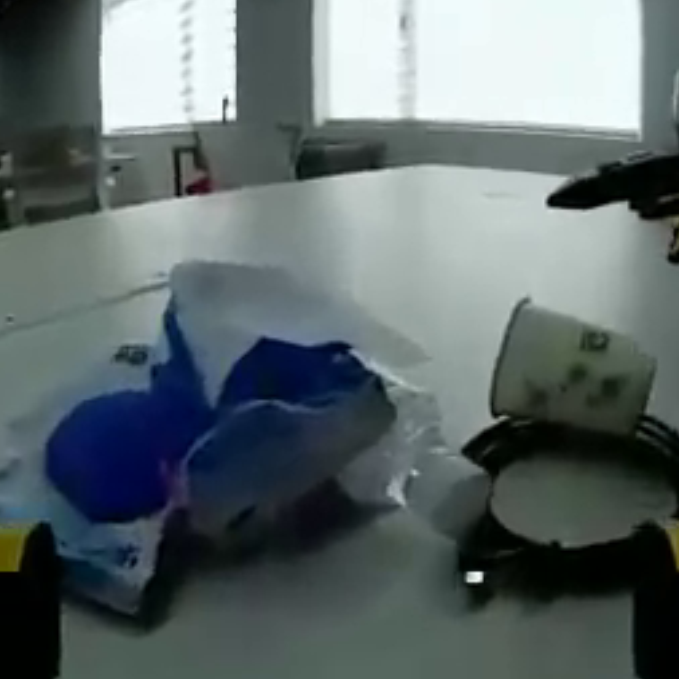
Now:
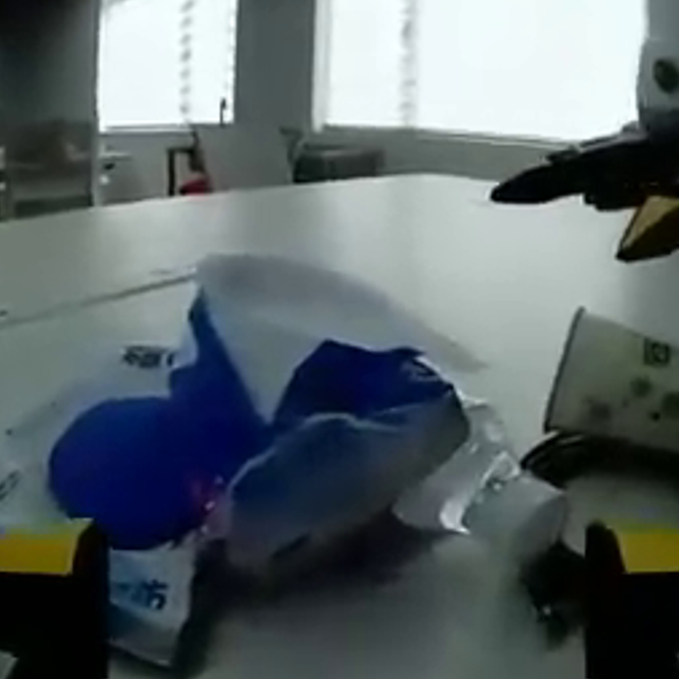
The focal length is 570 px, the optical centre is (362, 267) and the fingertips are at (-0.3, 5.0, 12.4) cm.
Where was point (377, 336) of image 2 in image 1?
[314, 333]
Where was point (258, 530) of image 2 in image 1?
[212, 501]
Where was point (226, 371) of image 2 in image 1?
[188, 367]
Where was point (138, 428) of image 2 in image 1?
[121, 418]
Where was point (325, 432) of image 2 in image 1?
[258, 416]
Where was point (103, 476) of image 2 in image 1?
[92, 460]
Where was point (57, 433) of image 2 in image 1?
[53, 425]
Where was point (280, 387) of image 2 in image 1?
[222, 380]
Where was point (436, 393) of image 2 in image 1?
[360, 381]
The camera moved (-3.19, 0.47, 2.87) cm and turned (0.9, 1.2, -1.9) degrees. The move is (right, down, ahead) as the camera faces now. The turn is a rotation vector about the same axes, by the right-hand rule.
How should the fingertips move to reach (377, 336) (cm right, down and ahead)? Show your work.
In image 1: (314, 333)
Lens distortion: small
Without the rotation = (314, 333) rotated by (-0.9, -1.2, 1.9) degrees = (300, 340)
Disparity in x = 300 - 377 = -77 px
Pixels from centre = 300 - 362 = -62 px
Depth = (focal length * move right - pixels from centre * move ahead) / disparity = (570 * (-3.19) - (-62) * 2.87) / (-77) = (-1818.3 - (-177.94)) / (-77) = -1640.36 / (-77) = 21.3 cm
Right of the camera = (x - centre x) * depth / focal length = (377 - 362) * 21.3 / 570 = 0.6 cm
Down from the camera = (y - centre y) * depth / focal length = (336 - 267) * 21.3 / 570 = 2.6 cm
From the fingertips = (right, down, depth) - fingertips = (0.6, 2.6, 21.3) - (-0.3, 5.0, 12.4) = (0.9, -2.4, 8.9) cm
Between the fingers? no
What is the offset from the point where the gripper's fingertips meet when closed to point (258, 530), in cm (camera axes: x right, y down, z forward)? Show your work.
In image 1: (212, 501)
Lens distortion: too large to triangulate
Depth: about 17.5 cm
Right of the camera: about -3.5 cm
Down from the camera: about 8.8 cm
From the fingertips = (right, down, depth) - fingertips = (-3.5, 8.8, 17.5) - (-0.3, 5.0, 12.4) = (-3.2, 3.8, 5.1) cm
Between the fingers? no
